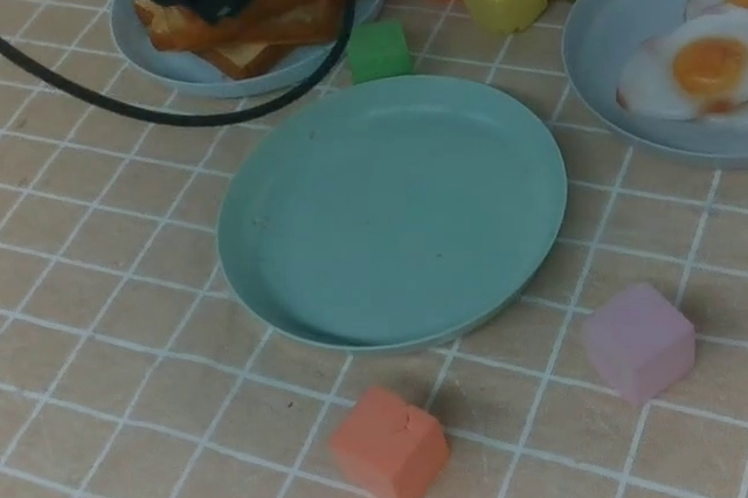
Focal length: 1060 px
Q: If the camera were level and pointing due north, would the pink cube seen at [636, 333] be toward the east or west?
A. west B. east
A: B
Q: Would the gripper need to open wider for the plate seen at [392, 214] than for the pink cube seen at [636, 333]?
A. no B. yes
A: B
Q: Would tapping the pink cube seen at [636, 333] from the left move it closer to the middle of the image?
A. yes B. no
A: B
